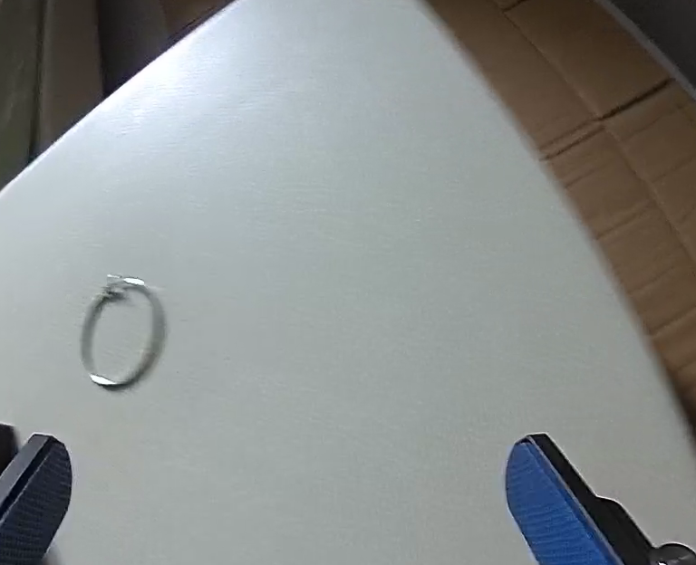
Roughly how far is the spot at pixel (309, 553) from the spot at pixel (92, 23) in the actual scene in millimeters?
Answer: Roughly 1220 millimeters
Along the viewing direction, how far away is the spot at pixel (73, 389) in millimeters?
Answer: Roughly 245 millimeters
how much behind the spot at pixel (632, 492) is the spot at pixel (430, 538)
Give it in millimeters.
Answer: Roughly 22 millimeters
